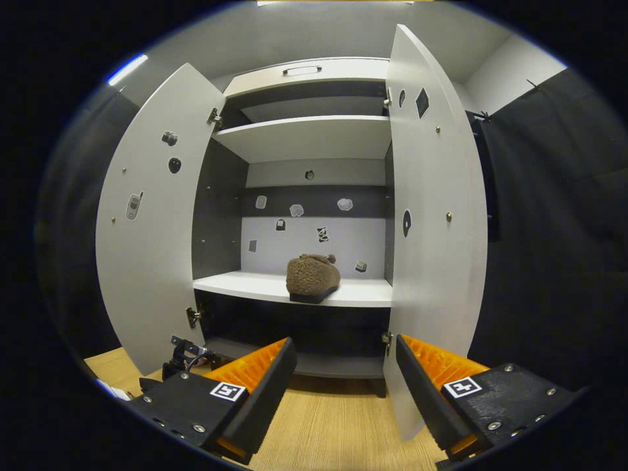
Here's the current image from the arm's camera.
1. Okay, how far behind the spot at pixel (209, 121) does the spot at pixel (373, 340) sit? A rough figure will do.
roughly 8 cm
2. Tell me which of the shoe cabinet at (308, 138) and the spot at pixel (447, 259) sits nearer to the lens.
the spot at pixel (447, 259)
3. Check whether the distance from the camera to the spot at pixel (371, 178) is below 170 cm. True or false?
true
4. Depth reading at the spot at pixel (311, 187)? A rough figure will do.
roughly 71 cm
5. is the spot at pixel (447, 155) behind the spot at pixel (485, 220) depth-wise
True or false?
true
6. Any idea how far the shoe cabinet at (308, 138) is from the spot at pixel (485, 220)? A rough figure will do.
roughly 55 cm
